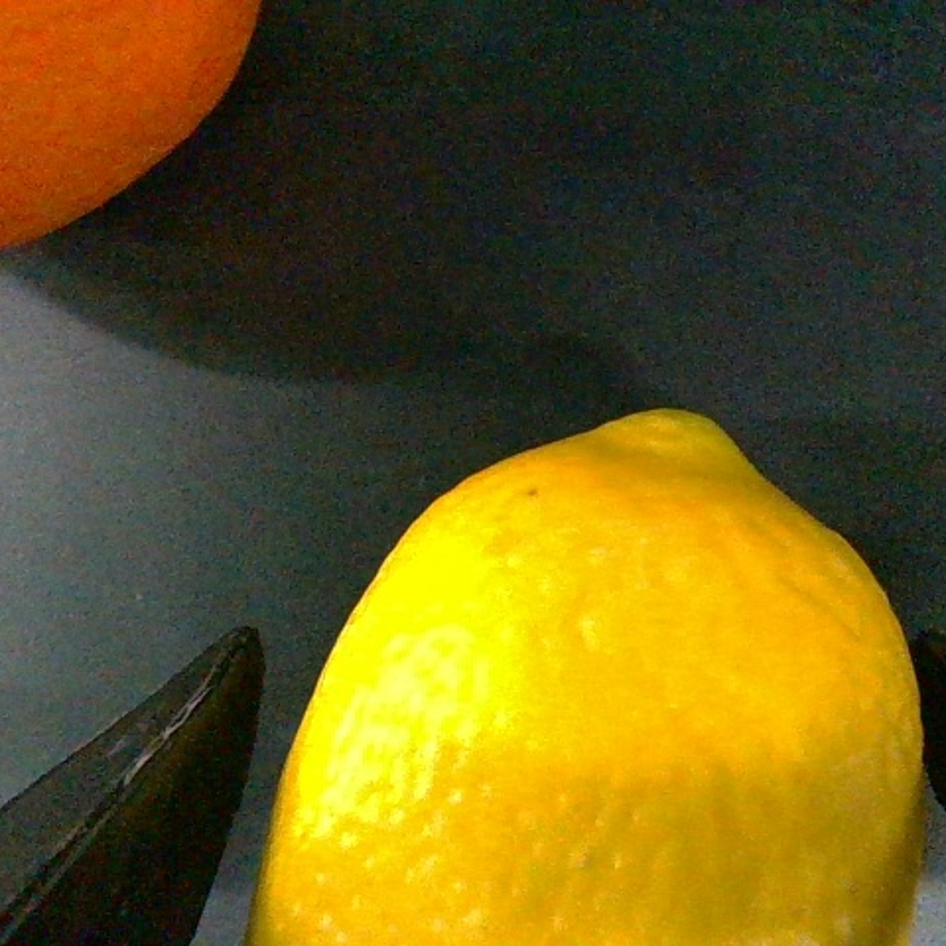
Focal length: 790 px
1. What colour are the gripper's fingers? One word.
Black
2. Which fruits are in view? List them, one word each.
Lemon, orange
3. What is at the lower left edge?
A dark gripper finger
4. Figure out whether the orange at <42, 101> lies left or right of the hand.
Left.
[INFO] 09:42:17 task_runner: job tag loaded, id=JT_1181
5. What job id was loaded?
The job id loaded was JT_1181.
